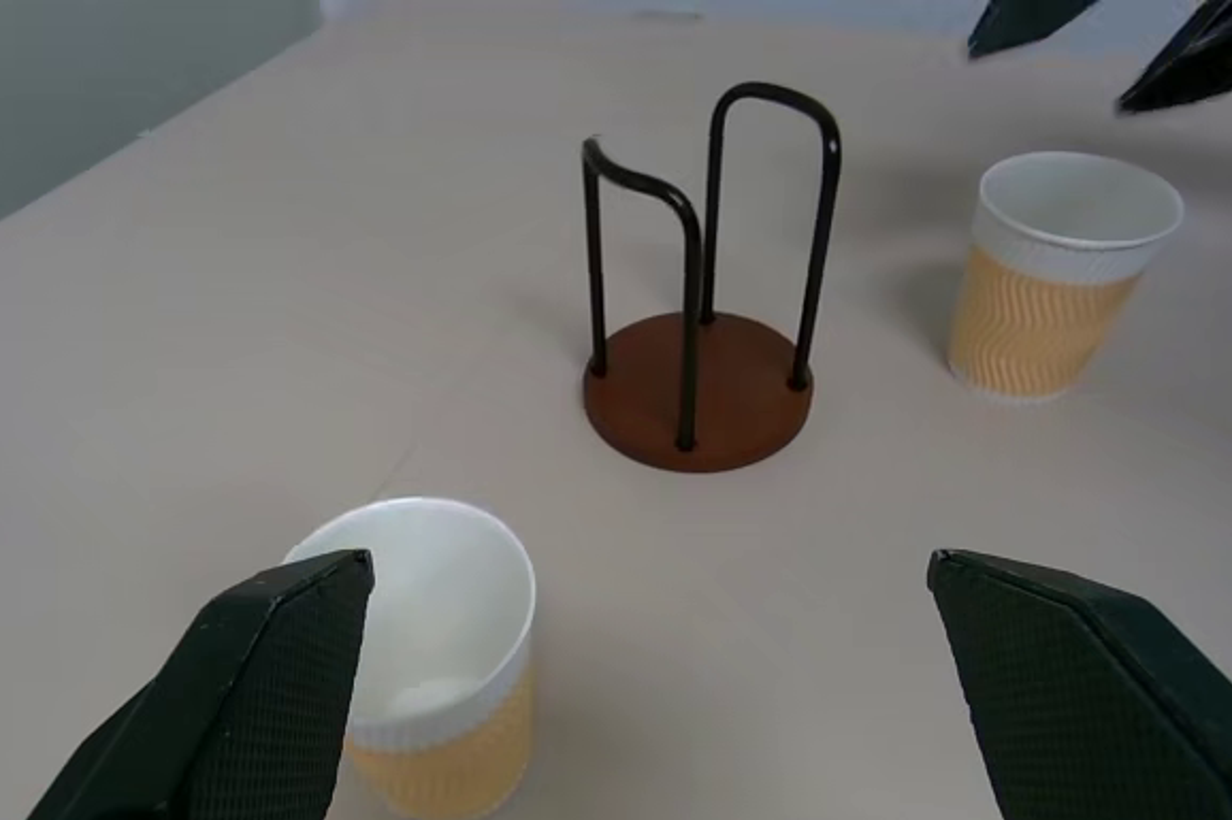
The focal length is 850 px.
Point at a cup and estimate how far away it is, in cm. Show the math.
Pixel: (1043, 254)
Edges: (1042, 400), (1090, 155)
Size in pixels = sqrt((1090 - 1042)**2 + (400 - 155)**2) = 250 px
Physical size ~ 9.9 cm
Distance from the camera = focal length * physical size / size in pixels = 850 * 9.9 / 250 = 33.7 cm
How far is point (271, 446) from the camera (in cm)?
38.0
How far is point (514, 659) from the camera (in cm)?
21.1
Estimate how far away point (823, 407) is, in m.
0.371
